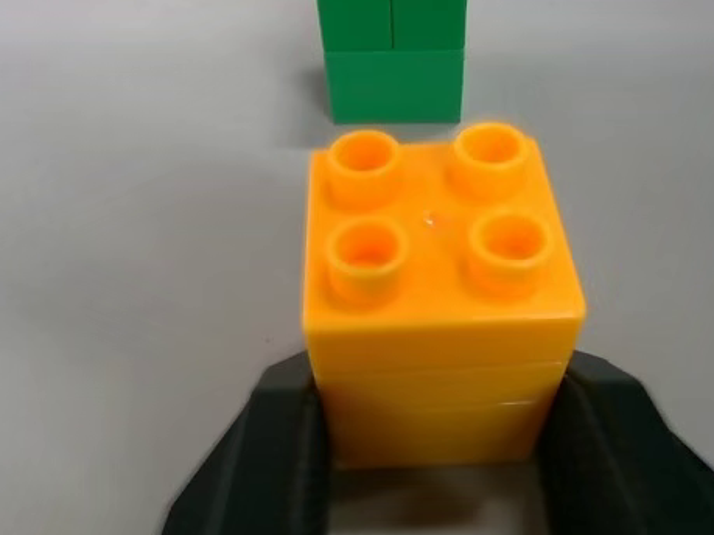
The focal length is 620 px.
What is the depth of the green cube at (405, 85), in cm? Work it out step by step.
Physical size ≈ 2.9 cm
Endpoints: (329, 85), (461, 85)
Apparent size = 461 - 329 = 132 px
Distance = focal length × physical size / apparent size = 620 × 2.9 / 132 = 13.6 cm
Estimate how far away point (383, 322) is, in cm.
7.1
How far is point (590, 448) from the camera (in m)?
0.077
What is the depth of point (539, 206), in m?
0.080
